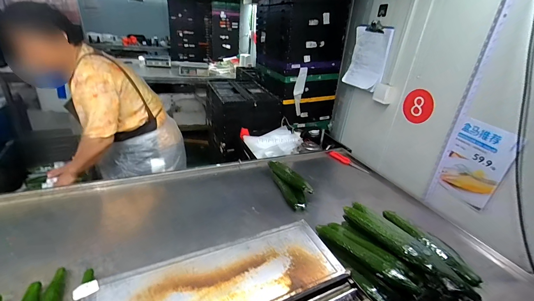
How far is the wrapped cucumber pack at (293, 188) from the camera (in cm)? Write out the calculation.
Endpoints: (267, 163), (307, 202)
True size ≈ 23.1 cm
Size in the image = √((307 - 267)² + (202 - 163)²) = 56 px
Focal length ≈ 260 px
Depth = focal length · true size / size in the image = 260 · 23.1 / 56 = 107.2 cm
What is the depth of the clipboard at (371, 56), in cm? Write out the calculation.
Endpoints: (378, 21), (359, 88)
True size ≈ 35.8 cm
Size in the image = √((378 - 359)² + (88 - 21)²) = 70 px
Depth = focal length · true size / size in the image = 260 · 35.8 / 70 = 133.0 cm
